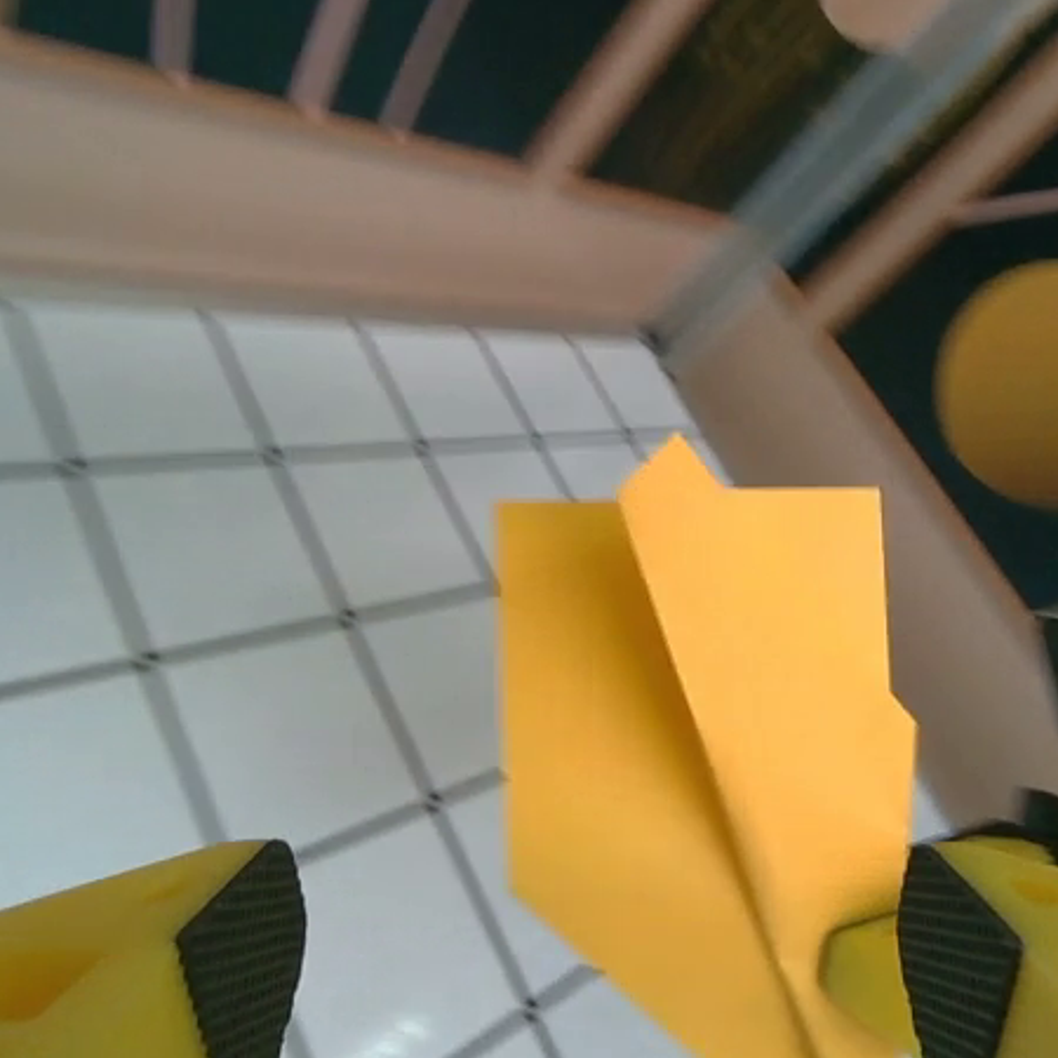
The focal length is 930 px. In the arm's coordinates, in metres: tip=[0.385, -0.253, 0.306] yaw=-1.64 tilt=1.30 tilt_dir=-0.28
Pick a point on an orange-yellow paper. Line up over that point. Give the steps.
Orange-yellow paper: at (711, 741)
Going straight down, the gripper lands: below the picture
Offset right in the picture ≈ 0.073 m
Offset up in the picture ≈ 0.072 m
Picture right, in the arm's axes = (cos(yaw), sin(yaw)) = (cos(-1.64), sin(-1.64)) = (-0.069, -0.998)
Picture up, in the arm's axes = (-sin(yaw), cos(yaw)) = (0.998, -0.069)
Move = offset right * picture right + offset up * picture up = 0.073 * (-0.069, -0.998) + 0.072 * (0.998, -0.069) = (0.067, -0.078) m
Target = tip + move = (0.385, -0.253) + (0.067, -0.078) = (0.452, -0.331) m
Length of the move = sqrt(0.067^2 + (-0.078)^2) = 0.103 m
Lined up before moving (within 0.02 m)? 0.103 >= 0.02, so no
